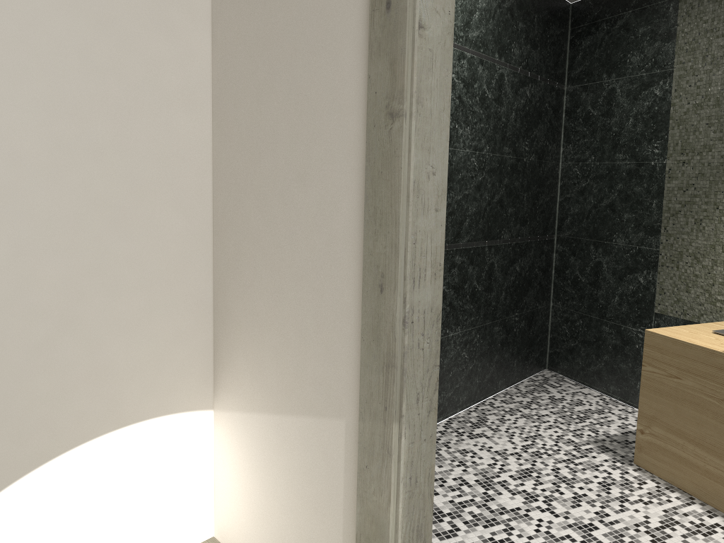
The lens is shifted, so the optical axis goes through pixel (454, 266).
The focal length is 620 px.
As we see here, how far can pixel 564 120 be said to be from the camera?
4.69 metres

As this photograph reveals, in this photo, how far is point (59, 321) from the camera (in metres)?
1.88

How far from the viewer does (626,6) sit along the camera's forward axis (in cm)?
411

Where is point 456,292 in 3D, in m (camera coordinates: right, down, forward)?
(0.01, 0.15, 3.72)

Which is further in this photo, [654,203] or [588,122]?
[588,122]

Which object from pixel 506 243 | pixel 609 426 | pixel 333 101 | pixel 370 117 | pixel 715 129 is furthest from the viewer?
pixel 506 243

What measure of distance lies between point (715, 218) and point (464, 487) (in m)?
2.06

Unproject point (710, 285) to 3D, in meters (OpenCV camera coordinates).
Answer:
(1.49, 0.11, 3.59)

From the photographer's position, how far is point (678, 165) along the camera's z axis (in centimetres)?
377

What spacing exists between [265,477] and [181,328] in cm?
61

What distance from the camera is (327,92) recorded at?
174 centimetres

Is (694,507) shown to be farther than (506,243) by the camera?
No

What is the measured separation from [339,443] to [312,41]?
1.17 metres

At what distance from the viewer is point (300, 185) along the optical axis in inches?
73.4

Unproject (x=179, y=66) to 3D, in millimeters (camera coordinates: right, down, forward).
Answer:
(-940, -685, 2115)

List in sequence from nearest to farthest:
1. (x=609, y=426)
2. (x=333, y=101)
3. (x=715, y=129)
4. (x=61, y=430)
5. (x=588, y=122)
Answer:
(x=333, y=101), (x=61, y=430), (x=715, y=129), (x=609, y=426), (x=588, y=122)

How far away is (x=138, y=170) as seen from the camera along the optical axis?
204 centimetres

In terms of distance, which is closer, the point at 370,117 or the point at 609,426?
the point at 370,117

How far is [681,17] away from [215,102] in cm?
284

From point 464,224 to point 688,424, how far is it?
1645mm

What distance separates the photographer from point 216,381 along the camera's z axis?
235 cm

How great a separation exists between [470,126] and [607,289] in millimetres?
1545

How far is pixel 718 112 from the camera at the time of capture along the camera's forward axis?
351 centimetres
